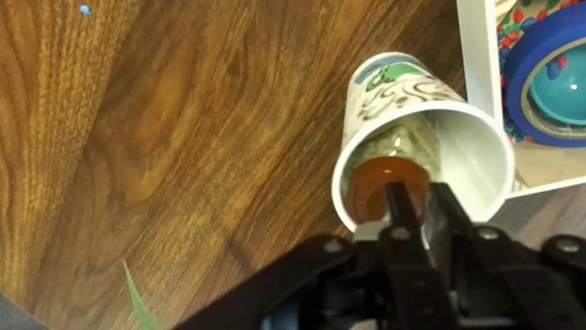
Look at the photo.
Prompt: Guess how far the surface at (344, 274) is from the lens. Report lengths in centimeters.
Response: About 11.7 centimeters.

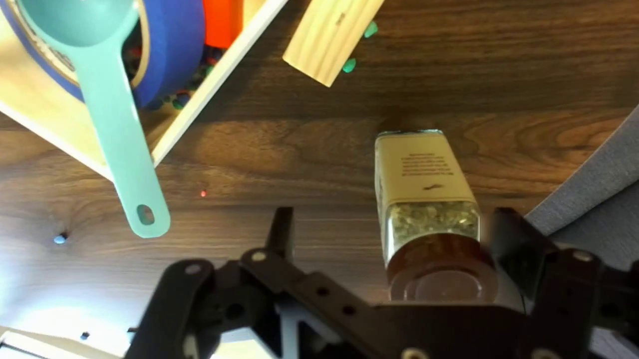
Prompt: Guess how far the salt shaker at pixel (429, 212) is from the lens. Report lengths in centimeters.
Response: About 16.5 centimeters.

